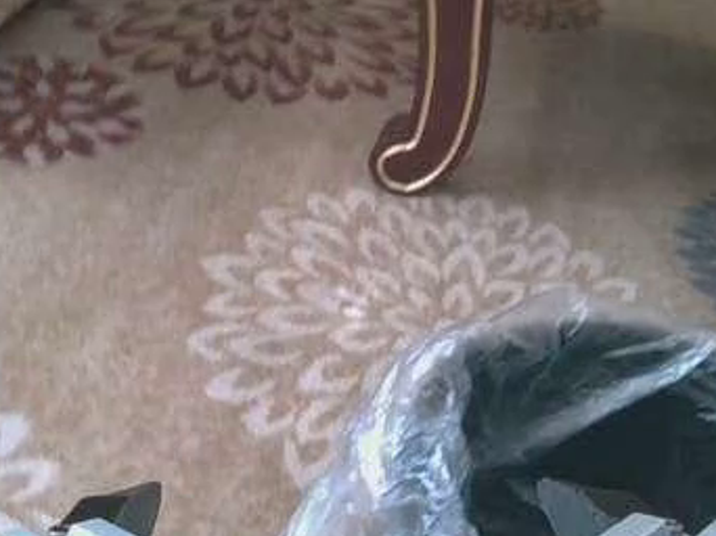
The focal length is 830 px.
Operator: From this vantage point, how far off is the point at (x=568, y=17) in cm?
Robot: 136.2
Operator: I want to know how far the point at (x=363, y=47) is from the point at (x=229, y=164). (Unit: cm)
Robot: 35.7
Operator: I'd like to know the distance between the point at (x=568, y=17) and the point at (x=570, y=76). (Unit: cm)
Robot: 21.6
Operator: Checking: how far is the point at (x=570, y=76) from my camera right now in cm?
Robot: 119.4
